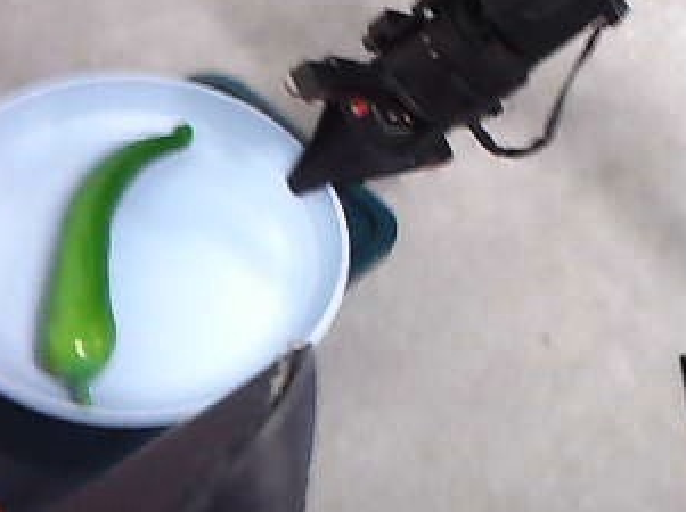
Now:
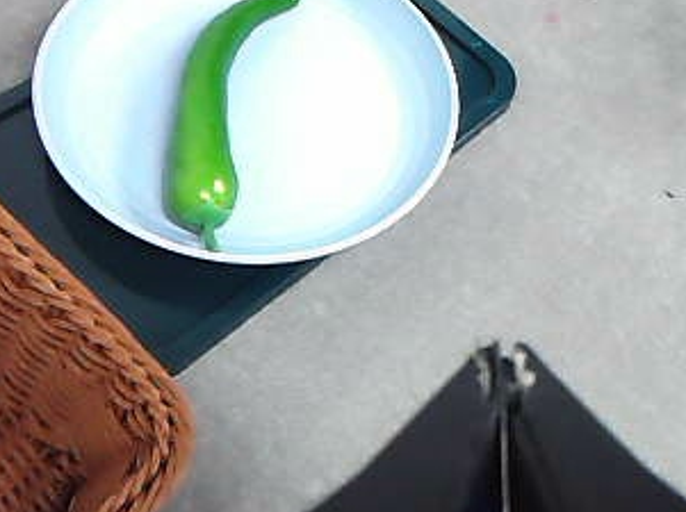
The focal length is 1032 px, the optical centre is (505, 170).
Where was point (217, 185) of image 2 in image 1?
[92, 337]
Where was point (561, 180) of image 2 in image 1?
[440, 328]
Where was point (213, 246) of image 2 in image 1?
[84, 401]
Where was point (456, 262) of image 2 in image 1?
[333, 413]
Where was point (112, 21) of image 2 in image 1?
out of view
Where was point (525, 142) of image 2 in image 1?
[405, 289]
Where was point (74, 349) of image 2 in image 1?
out of view
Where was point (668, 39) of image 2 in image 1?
[545, 189]
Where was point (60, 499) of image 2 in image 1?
out of view
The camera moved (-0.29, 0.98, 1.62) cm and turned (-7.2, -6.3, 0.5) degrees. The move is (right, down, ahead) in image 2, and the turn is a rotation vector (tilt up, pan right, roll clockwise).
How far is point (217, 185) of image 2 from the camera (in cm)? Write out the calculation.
Same point in image 1: (92, 337)
Lens distortion: small
Corrected for the turn = (92, 337) rotated by (7.2, 6.3, -0.5) degrees = (224, 205)
Parallax in y = 205 - 185 = 20 px
Pixels from centre = 205 - 170 = 35 px
Depth = (focal length * move down - pixels from centre * move ahead) / parallax = (1032 * 0.98 - 35 * 1.62) / 20 = (1011.36 - 56.7) / 20 = 954.66 / 20 = 47.7 cm
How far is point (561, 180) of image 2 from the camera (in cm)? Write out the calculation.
Same point in image 1: (440, 328)
Lens distortion: small
Corrected for the turn = (440, 328) rotated by (7.2, 6.3, -0.5) degrees = (555, 197)
Parallax in y = 197 - 180 = 17 px
Pixels from centre = 197 - 170 = 27 px
Depth = (focal length * move down - pixels from centre * move ahead) / parallax = (1032 * 0.98 - 27 * 1.62) / 17 = (1011.36 - 43.74) / 17 = 967.62 / 17 = 56.9 cm
